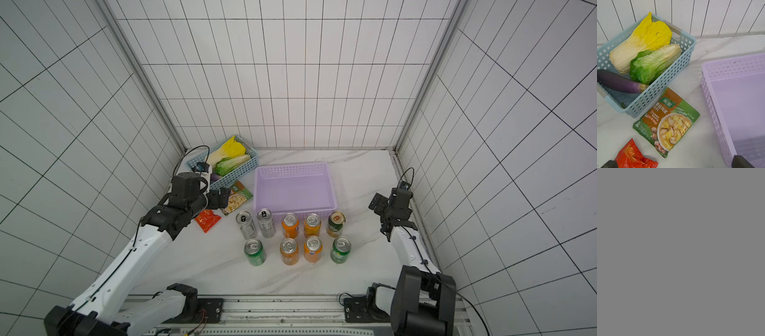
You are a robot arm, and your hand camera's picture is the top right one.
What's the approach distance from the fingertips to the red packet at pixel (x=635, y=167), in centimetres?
10.9 centimetres
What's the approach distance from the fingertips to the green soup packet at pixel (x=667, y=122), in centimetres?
19.3 centimetres
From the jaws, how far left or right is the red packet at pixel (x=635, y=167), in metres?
0.076 metres to the left
